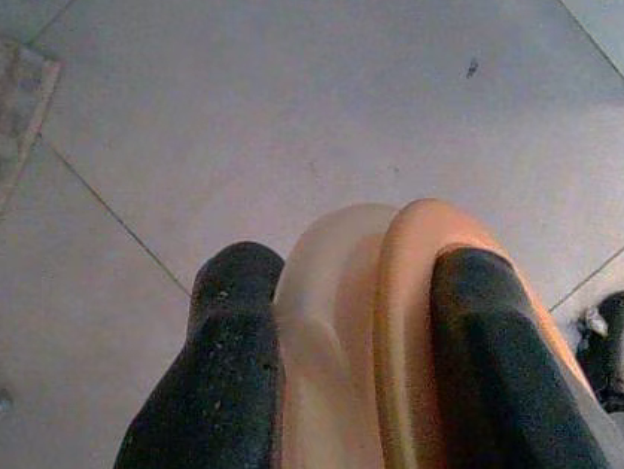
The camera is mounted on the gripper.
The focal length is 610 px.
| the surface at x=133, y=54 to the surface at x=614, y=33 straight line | 0.488m |
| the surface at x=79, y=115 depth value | 0.675m |
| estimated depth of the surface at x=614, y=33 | 0.581m |
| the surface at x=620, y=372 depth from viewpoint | 0.623m |
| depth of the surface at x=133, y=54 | 0.664m |
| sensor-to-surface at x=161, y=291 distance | 0.693m |
